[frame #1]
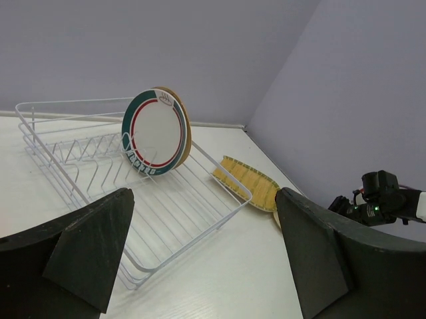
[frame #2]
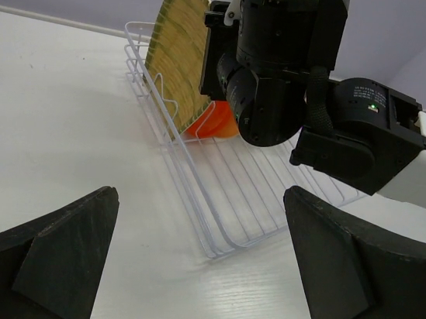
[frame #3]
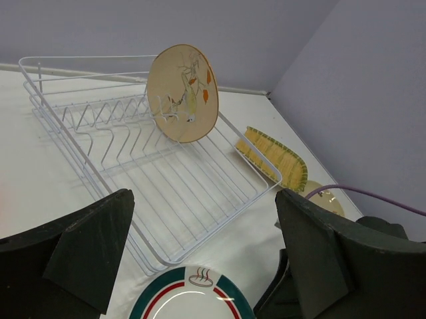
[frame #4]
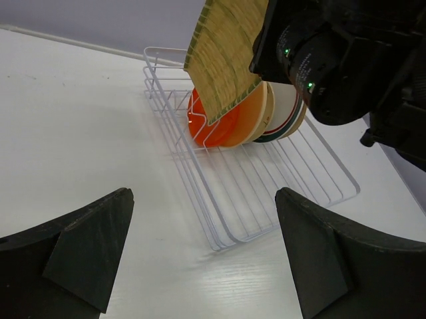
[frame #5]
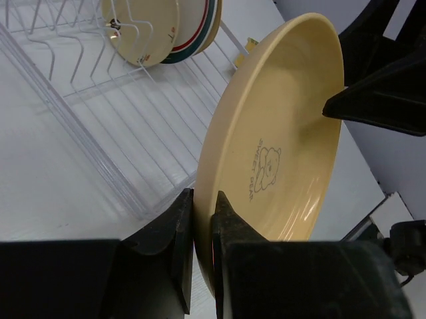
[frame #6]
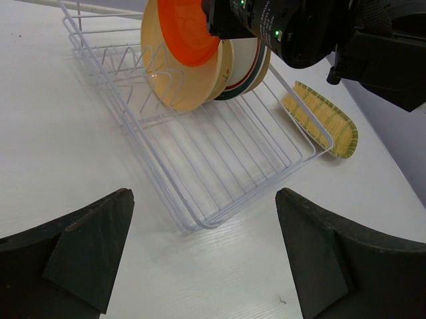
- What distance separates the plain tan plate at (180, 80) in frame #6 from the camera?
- 16.9 inches
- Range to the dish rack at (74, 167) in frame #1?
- 22.2 inches
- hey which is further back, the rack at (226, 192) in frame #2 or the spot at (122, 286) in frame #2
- the rack at (226, 192) in frame #2
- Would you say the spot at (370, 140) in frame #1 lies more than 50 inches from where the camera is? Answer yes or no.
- no
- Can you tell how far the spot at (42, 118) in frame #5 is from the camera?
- 13.4 inches
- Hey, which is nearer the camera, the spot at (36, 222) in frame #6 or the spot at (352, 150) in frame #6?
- the spot at (36, 222) in frame #6
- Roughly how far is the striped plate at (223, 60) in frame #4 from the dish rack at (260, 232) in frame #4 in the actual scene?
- 12.0 inches
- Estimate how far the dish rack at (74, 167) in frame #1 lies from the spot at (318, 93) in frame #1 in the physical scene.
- 31.1 inches
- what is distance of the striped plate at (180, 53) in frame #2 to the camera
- 17.2 inches
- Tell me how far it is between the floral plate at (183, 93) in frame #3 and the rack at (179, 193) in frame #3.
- 7.9 inches
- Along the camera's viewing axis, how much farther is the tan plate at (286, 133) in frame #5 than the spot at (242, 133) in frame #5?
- 2.0 inches
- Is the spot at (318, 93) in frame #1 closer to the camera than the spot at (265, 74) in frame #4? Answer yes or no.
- no
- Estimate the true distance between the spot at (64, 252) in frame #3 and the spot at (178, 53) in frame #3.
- 19.3 inches
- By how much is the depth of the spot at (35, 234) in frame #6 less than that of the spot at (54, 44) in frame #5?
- 12.1 inches
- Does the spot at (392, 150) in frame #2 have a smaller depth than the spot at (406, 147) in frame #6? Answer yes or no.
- yes
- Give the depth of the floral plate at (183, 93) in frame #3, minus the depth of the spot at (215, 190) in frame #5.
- 16.6 inches
